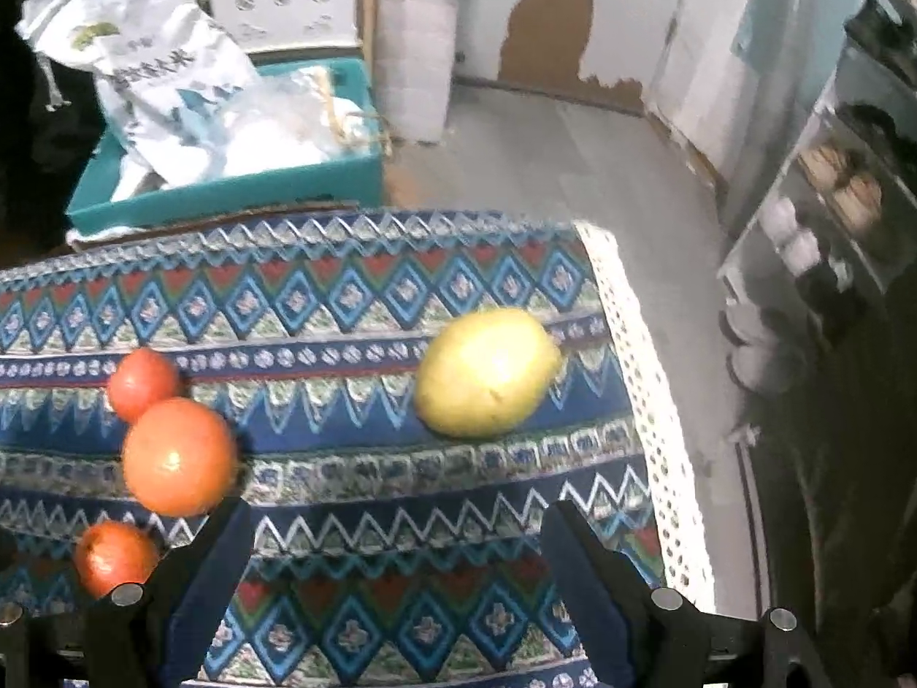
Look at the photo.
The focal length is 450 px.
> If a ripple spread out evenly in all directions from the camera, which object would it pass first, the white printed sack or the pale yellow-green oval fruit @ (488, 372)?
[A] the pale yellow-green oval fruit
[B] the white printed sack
[A] the pale yellow-green oval fruit
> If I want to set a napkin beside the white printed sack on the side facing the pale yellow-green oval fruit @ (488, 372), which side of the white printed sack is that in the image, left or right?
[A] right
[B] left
[A] right
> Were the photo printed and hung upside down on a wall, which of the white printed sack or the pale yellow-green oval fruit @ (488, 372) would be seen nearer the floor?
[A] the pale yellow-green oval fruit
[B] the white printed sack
[B] the white printed sack
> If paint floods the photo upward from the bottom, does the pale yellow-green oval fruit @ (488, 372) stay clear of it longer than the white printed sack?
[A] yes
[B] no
[B] no
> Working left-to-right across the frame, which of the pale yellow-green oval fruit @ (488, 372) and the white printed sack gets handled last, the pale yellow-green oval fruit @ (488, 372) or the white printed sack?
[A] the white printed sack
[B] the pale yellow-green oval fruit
[B] the pale yellow-green oval fruit
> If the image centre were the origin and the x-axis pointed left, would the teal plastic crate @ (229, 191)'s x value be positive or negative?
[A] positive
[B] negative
[A] positive
